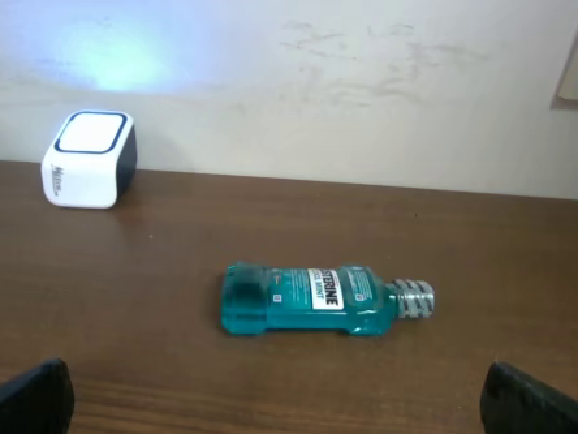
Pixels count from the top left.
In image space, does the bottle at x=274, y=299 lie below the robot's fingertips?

No.

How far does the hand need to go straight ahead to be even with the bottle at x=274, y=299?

To be level with the bottle at x=274, y=299, the gripper must still advance 20.6 cm.

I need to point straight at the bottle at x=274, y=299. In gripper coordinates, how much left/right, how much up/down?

Aligning the claw with the bottle at x=274, y=299 in the gripper's own frame takes 0.2 cm to the left and 11.7 cm down.

